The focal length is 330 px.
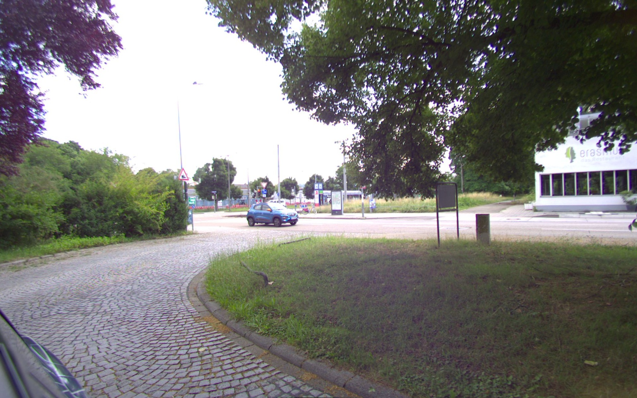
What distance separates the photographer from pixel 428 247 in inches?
362

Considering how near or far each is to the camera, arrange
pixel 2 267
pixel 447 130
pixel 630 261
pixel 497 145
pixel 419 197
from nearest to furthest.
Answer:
pixel 630 261, pixel 497 145, pixel 447 130, pixel 419 197, pixel 2 267

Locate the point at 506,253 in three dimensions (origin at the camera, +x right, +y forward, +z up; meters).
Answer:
(4.49, 7.71, -1.26)

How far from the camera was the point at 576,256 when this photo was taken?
6999 millimetres

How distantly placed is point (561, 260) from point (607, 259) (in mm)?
884

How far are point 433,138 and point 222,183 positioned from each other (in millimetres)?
65801

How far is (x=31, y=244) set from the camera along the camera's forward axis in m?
11.9

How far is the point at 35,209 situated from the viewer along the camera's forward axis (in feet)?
39.3

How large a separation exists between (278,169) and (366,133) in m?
45.8

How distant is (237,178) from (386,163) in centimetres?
6941

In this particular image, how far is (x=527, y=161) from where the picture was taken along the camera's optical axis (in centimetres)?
756

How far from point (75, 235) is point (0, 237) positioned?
257cm

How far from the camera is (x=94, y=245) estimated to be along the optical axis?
13589 mm

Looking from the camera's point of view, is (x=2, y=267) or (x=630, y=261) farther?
(x=2, y=267)

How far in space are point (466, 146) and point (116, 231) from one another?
14.8 meters

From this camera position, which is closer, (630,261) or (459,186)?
(630,261)

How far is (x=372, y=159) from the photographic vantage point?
8.76 meters

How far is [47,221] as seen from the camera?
1192 centimetres

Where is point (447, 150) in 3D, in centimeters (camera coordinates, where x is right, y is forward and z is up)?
(363, 897, 126)

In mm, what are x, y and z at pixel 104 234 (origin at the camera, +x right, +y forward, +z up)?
(-9104, 14388, -1567)

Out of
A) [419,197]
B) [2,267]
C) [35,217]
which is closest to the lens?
[419,197]

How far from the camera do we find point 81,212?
13.7 meters

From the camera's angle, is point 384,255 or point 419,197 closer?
point 384,255
